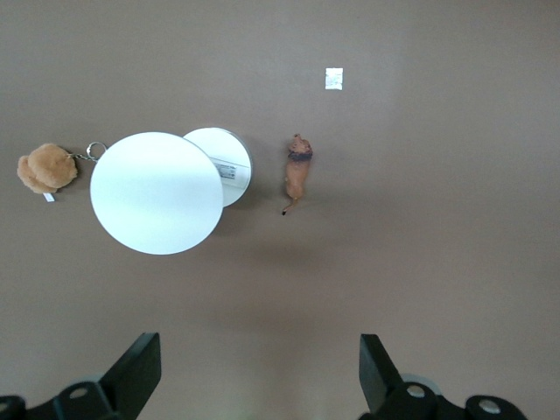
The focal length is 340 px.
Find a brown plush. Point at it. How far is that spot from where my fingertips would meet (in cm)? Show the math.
Where the fingertips would meet: at (261, 342), depth ≈ 16.4 cm
Brown plush: at (47, 170), depth ≈ 47.5 cm
Ahead = object depth − fingertip depth = 47.5 − 16.4 = 31.1 cm
Right of the fingertips ≈ -32.2 cm
Down from the fingertips ≈ -12.4 cm
Total distance = √(ahead² + right² + down²) = √(31.1² + (-32.2)² + (-12.4)²) = 46.5 cm
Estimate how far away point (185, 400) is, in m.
0.634
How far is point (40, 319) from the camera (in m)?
0.586
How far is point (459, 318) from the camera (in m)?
0.596
